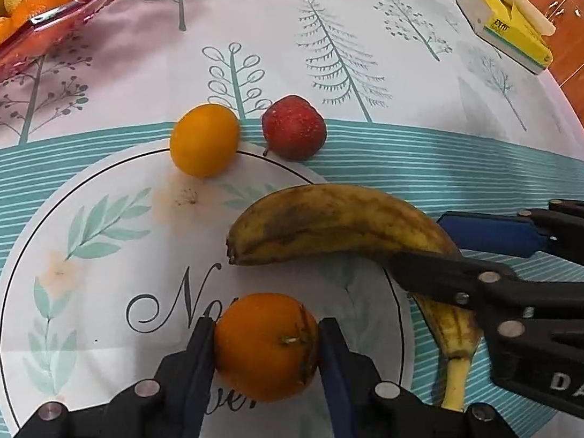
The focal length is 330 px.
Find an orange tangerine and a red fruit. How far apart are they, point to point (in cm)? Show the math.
Orange tangerine: pixel (266, 346), depth ≈ 9.9 cm
Red fruit: pixel (293, 134), depth ≈ 14.6 cm
Difference across the image ≈ 8.4 cm
Depth difference = 14.6 - 9.9 = 4.7 cm
Total distance = √(difference across the image² + depth difference²) = √(8.4² + 4.7²) = 9.6 cm
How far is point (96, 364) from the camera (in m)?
0.120
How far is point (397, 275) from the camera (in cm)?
13.0
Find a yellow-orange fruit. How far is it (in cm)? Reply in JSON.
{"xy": [205, 140], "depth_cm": 13.5}
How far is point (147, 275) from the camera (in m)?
0.137
